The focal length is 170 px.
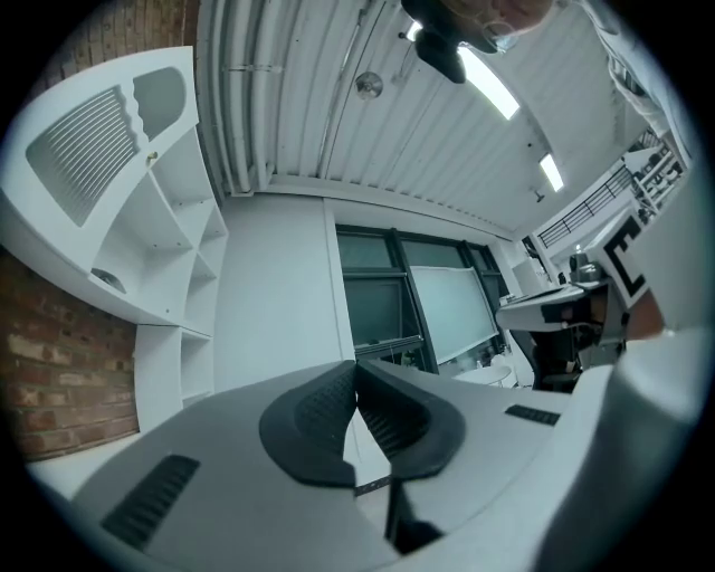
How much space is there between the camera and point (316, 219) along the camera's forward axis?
1.497 meters

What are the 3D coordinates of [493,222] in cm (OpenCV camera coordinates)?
(274.1, -121.5, 275.2)

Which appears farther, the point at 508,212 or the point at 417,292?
the point at 508,212

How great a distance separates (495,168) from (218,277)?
3101 millimetres

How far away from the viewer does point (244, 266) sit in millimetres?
1083

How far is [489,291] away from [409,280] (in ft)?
6.623

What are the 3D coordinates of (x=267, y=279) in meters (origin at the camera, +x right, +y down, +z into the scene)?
(-0.639, -0.022, 1.115)

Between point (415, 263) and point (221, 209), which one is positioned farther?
point (415, 263)

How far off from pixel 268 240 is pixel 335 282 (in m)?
0.637

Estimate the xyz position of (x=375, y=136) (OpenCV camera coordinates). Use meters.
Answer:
(0.171, -1.349, 1.259)

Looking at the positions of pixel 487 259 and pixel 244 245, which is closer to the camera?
pixel 244 245

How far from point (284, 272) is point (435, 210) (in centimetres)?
209.9

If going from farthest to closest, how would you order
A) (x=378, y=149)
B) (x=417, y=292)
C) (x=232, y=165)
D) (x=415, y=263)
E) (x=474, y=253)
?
(x=474, y=253) → (x=415, y=263) → (x=417, y=292) → (x=378, y=149) → (x=232, y=165)

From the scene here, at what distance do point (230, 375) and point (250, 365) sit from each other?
0.463 feet

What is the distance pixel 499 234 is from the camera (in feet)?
9.503

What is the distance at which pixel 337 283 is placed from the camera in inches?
51.54

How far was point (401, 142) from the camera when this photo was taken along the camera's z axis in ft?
4.353

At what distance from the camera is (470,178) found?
1.769 metres

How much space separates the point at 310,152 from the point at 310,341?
1624 mm

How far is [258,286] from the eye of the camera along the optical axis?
42.19 inches

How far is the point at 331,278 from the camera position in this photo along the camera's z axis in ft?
4.280

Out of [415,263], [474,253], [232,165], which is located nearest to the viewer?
[232,165]

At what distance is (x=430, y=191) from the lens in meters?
1.953
